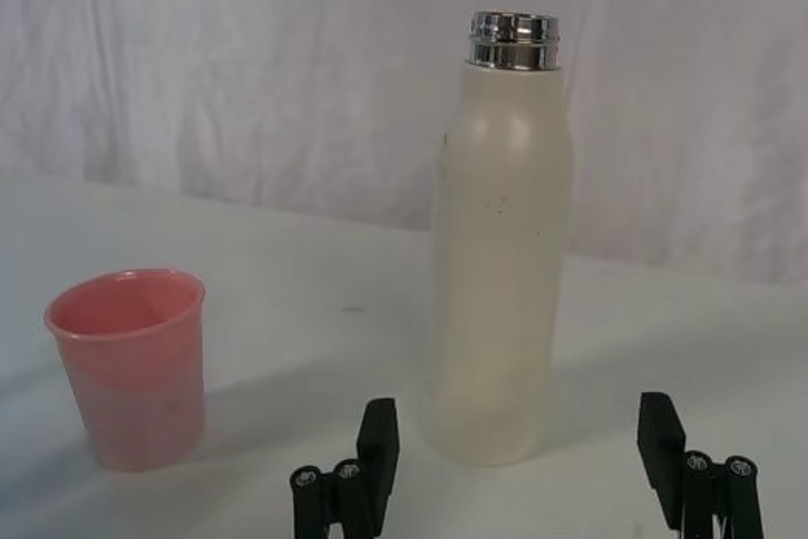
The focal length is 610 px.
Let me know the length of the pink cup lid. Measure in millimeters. 100
